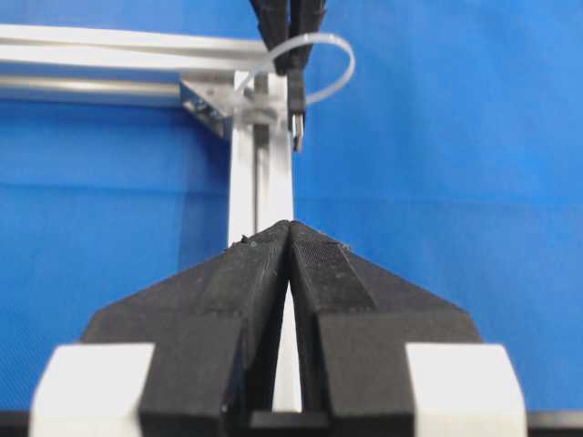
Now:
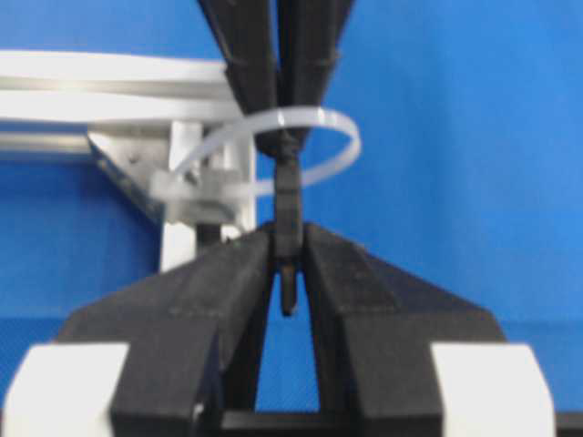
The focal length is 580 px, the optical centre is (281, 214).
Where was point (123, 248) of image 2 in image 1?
[200, 155]
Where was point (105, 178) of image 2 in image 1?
[189, 116]
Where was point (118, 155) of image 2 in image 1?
[199, 90]
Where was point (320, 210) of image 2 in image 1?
[330, 136]
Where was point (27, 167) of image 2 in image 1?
[135, 110]
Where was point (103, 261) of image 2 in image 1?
[188, 162]
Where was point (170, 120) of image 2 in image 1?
[234, 70]
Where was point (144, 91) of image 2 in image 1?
[215, 56]
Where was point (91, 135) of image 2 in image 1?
[181, 79]
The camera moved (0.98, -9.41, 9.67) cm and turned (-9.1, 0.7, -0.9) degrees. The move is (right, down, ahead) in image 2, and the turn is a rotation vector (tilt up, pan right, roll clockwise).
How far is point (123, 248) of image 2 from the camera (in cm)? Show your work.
Match in image 1: (200, 155)
Lens distortion: small
Corrected for the turn = (200, 155) rotated by (9.1, -0.7, 0.9) degrees = (192, 58)
Parallax in y = 58 - 248 = -190 px
Pixels from centre = 58 - 214 = -156 px
Depth = (focal length * move down - pixels from centre * move ahead) / parallax = (580 * (-9.41) - (-156) * 9.67) / (-190) = (-5457.8 - (-1508.52)) / (-190) = -3949.28 / (-190) = 20.8 cm
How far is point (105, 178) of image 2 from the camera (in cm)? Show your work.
Match in image 1: (189, 116)
Lens distortion: small
Corrected for the turn = (189, 116) rotated by (9.1, -0.7, 0.9) degrees = (180, 16)
Parallax in y = 16 - 178 = -162 px
Pixels from centre = 16 - 214 = -198 px
Depth = (focal length * move down - pixels from centre * move ahead) / parallax = (580 * (-9.41) - (-198) * 9.67) / (-162) = (-5457.8 - (-1914.66)) / (-162) = -3543.14 / (-162) = 21.9 cm
